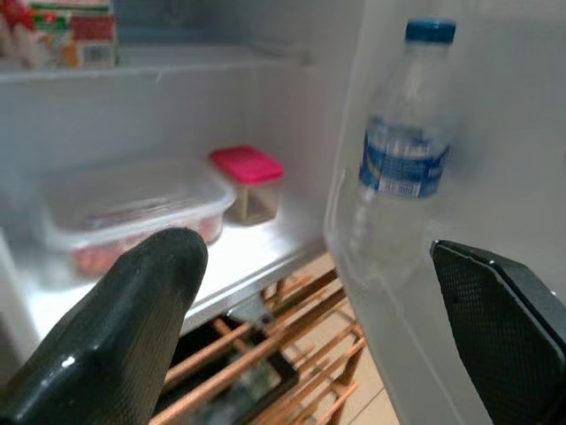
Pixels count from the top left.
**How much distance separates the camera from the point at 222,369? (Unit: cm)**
roughly 35.2 centimetres

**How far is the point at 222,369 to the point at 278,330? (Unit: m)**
roughly 0.068 metres

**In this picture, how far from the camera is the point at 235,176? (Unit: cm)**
roughly 42.8 centimetres

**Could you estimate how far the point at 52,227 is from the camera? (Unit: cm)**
roughly 32.4 centimetres

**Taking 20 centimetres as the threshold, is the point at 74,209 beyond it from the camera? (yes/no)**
yes

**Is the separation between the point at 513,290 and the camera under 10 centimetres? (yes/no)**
yes

